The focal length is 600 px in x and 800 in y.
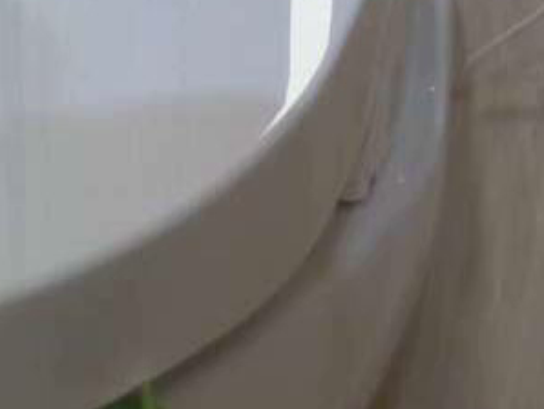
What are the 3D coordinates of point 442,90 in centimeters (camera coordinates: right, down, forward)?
(16.2, -8.1, 56.0)

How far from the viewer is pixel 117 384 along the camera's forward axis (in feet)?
0.71

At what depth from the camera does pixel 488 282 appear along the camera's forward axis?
691mm

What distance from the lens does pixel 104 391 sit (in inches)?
8.42

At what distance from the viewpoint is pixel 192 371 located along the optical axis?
9.64 inches

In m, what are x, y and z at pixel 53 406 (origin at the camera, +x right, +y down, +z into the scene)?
(-0.076, 0.053, 0.203)

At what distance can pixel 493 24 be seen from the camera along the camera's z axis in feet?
2.20

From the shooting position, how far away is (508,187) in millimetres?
670

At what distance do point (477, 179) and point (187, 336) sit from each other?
0.53 meters

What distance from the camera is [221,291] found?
243mm

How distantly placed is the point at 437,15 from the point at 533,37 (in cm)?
14.8

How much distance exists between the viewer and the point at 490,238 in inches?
26.96

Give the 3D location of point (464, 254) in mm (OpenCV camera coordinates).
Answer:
(233, 46, 700)

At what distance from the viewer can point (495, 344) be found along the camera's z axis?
2.278 feet
